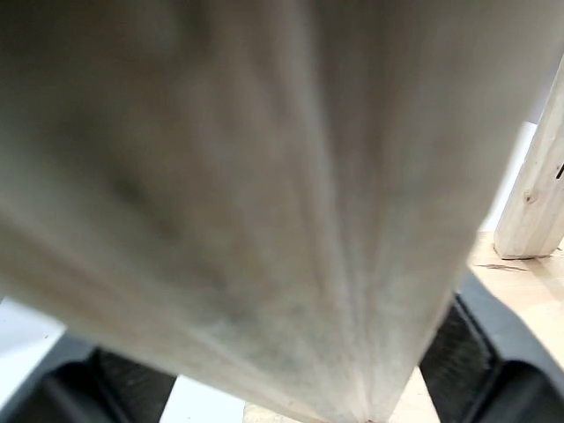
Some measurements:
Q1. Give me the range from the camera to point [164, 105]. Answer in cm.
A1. Close to 6.2 centimetres.

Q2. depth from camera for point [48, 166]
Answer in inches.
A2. It's roughly 2.3 inches from the lens.

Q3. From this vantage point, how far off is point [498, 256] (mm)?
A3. About 222 millimetres from the camera.

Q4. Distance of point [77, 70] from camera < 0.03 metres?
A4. No

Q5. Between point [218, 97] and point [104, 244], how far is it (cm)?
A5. The distance is about 4.4 centimetres.

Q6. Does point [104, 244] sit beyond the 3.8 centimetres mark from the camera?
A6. Yes

